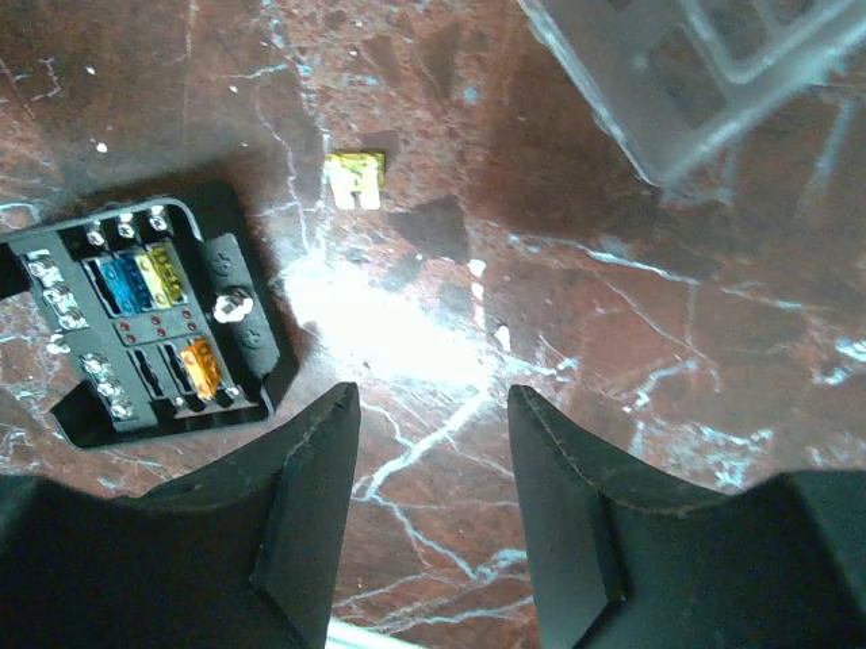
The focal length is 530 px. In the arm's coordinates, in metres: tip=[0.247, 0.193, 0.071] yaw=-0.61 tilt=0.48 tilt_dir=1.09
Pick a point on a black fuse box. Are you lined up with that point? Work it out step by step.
Black fuse box: pixel (152, 294)
Where the gripper would land: (433, 315)
Offset right in the image ≈ -0.090 m
Offset up in the image ≈ 0.019 m
Image right, in the arm's axes = (cos(yaw), sin(yaw)) = (cos(-0.61), sin(-0.61)) = (0.820, -0.573)
Image up, in the arm's axes = (-sin(yaw), cos(yaw)) = (0.573, 0.820)
Move = offset right * image right + offset up * image up = -0.090 * (0.820, -0.573) + 0.019 * (0.573, 0.820) = (-0.063, 0.067) m
New position = tip + move = (0.247, 0.193) + (-0.063, 0.067) = (0.184, 0.260) m
Length of the move = sqrt((-0.063)^2 + 0.067^2) = 0.092 m
Lined up (within 0.02 m)? 0.092 >= 0.02, so no
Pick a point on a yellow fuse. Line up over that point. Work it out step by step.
Yellow fuse: pixel (199, 364)
Where the gripper would land: (433, 315)
Offset right in the image ≈ -0.080 m
Offset up in the image ≈ -0.008 m
Image right, in the arm's axes = (cos(yaw), sin(yaw)) = (cos(-0.61), sin(-0.61)) = (0.820, -0.573)
Image up, in the arm's axes = (-sin(yaw), cos(yaw)) = (0.573, 0.820)
Move = offset right * image right + offset up * image up = -0.080 * (0.820, -0.573) + (-0.008) * (0.573, 0.820) = (-0.070, 0.039) m
New position = tip + move = (0.247, 0.193) + (-0.070, 0.039) = (0.177, 0.232) m
Length of the move = sqrt((-0.070)^2 + 0.039^2) = 0.080 m
Lined up before moving (within 0.02 m)? 0.080 >= 0.02, so no
